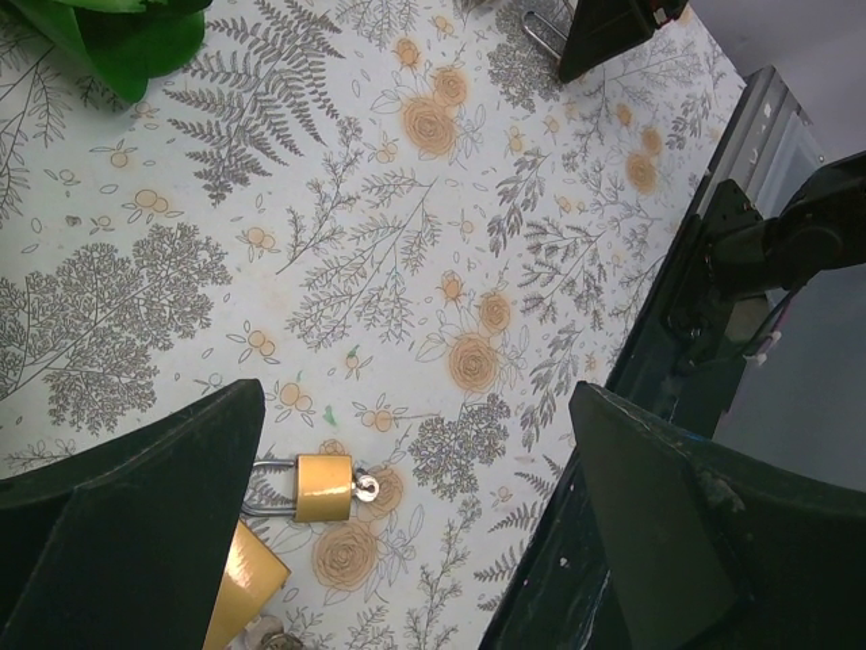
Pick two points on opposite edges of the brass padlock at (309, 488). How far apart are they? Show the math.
True span ~ 3.6 cm
Edge pixels: (309, 455), (309, 522)
Span in the image = 522 - 455 = 67 px
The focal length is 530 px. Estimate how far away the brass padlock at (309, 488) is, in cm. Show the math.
Distance = focal length * true span / span in the image = 530 * 3.6 / 67 = 28.5 cm
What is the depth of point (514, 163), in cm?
41.2
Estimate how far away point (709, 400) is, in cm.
48.0
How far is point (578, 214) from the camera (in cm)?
43.6
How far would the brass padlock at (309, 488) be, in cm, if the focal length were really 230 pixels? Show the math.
Distance = focal length * true span / span in the image = 230 * 3.6 / 67 = 12.4 cm
